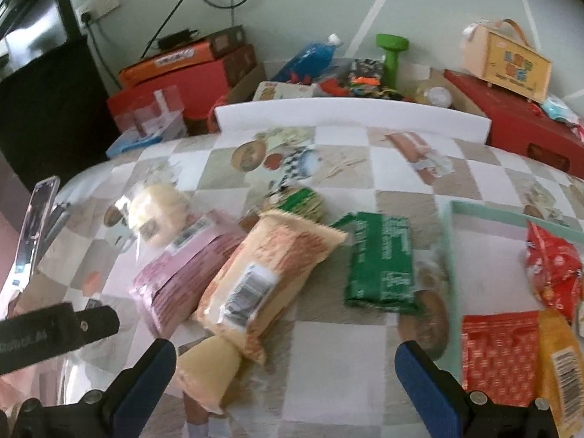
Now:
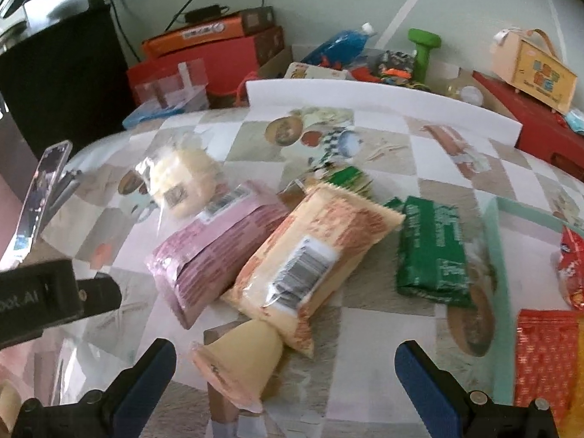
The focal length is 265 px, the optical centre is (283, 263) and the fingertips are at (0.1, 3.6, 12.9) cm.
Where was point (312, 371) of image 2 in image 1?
[268, 379]
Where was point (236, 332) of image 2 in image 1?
[199, 347]
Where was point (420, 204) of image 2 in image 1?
[369, 219]
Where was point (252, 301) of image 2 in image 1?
[211, 320]
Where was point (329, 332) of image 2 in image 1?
[282, 344]
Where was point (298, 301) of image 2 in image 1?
[246, 319]
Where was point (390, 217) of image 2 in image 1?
[331, 237]
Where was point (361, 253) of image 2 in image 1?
[305, 273]
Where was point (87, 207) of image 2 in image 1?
[77, 238]
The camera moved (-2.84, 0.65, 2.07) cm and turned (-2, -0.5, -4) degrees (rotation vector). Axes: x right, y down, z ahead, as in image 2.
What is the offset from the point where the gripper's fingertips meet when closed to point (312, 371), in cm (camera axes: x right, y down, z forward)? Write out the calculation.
In image 1: (268, 379)
Lens distortion: small
With the camera's turn undone = (268, 379) rotated by (2, 0.5, 4) degrees = (263, 367)
Parallax in x = 263 - 312 = -49 px
Pixels from centre = 263 - 283 = -20 px
Depth = (focal length × move right - pixels from centre × move ahead) / parallax = (265 × (-2.84) - (-20) × 2.07) / (-49) = (-752.6 - (-41.4)) / (-49) = -711.2 / (-49) = 14.5 cm
Right of the camera ≈ 1.7 cm
Down from the camera ≈ 6.3 cm
From the fingertips = (right, down, depth) - fingertips = (1.7, 6.3, 14.5) - (0.1, 3.6, 12.9) = (1.6, 2.7, 1.6) cm
Between the fingers? no
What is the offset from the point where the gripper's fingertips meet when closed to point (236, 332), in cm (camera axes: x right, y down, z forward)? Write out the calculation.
In image 1: (199, 347)
Lens distortion: too large to triangulate
Depth ≈ 12.7 cm
Right of the camera = (x - centre x) × depth / focal length = (236 - 283) × 12.7 / 265 = -2.3 cm
Down from the camera = (y - centre y) × depth / focal length = (332 - 263) × 12.7 / 265 = 3.3 cm
From the fingertips = (right, down, depth) - fingertips = (-2.3, 3.3, 12.7) - (0.1, 3.6, 12.9) = (-2.4, -0.3, -0.2) cm
Between the fingers? maybe
